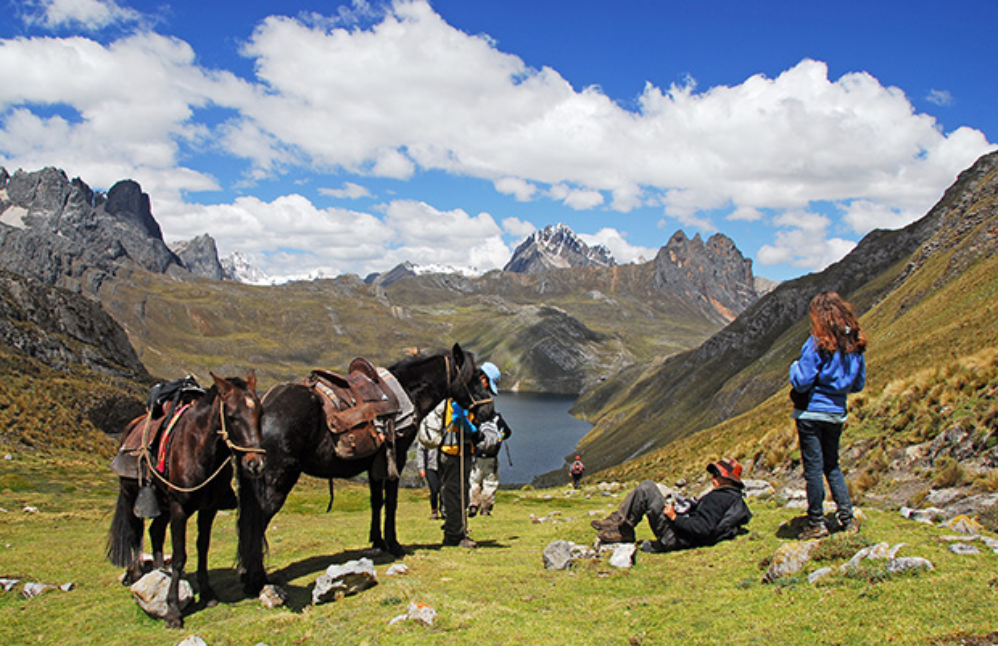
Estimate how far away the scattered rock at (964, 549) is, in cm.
784.4
